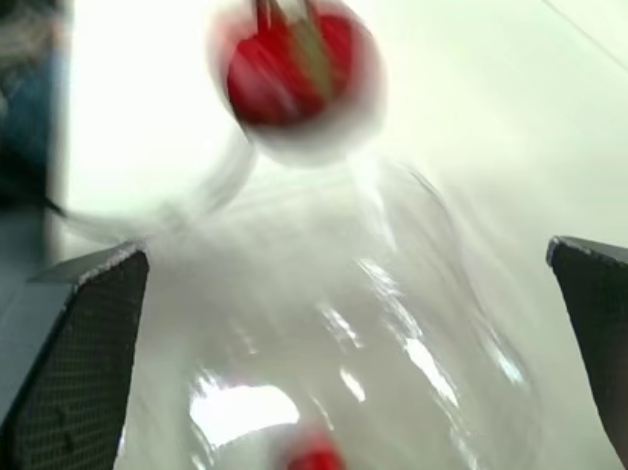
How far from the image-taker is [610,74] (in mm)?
389

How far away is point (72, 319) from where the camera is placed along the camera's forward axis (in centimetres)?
6.9

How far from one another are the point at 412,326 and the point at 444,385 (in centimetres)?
3.4

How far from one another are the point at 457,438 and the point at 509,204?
0.135 meters

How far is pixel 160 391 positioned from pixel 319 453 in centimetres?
9.9

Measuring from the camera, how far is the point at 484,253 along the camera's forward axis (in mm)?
315

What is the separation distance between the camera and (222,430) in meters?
0.284

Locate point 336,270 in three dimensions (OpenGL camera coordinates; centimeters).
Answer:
(1.2, -1.8, -32.7)

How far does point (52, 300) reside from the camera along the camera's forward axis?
6.9 centimetres

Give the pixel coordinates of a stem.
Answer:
(268,13)

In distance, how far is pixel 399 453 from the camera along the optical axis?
264 mm

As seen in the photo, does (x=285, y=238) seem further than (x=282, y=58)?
Yes

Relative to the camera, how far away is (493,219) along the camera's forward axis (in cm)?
32.9

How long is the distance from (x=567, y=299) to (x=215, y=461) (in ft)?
0.716

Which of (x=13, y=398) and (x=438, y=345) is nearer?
(x=13, y=398)

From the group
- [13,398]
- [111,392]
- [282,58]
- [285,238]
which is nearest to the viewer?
[13,398]

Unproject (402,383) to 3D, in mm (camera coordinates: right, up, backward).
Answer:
(41, -69, -284)

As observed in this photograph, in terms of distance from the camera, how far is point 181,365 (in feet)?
1.021
